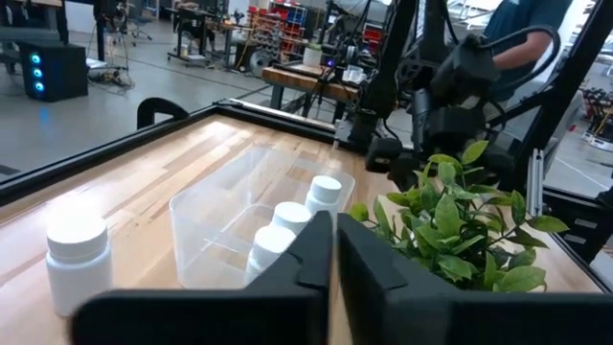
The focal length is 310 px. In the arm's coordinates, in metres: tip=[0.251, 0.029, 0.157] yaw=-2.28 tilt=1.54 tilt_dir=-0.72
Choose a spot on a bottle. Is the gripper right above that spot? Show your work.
Bottle: at (79, 264)
Going straight down, the gripper lands: below the image
Offset right in the image ≈ -0.154 m
Offset up in the image ≈ 0.086 m
Image right, in the arm's axes = (cos(yaw), sin(yaw)) = (cos(-2.28), sin(-2.28)) = (-0.651, -0.759)
Image up, in the arm's axes = (-sin(yaw), cos(yaw)) = (0.759, -0.651)
Move = offset right × image right + offset up × image up = -0.154 × (-0.651, -0.759) + 0.086 × (0.759, -0.651) = (0.166, 0.061) m
Target = tip + move = (0.251, 0.029) + (0.166, 0.061) = (0.417, 0.090) m
Distance to move = √(0.166² + 0.061²) = 0.177 m
Lined up (within 0.02 m)? 0.177 ≥ 0.02, so no
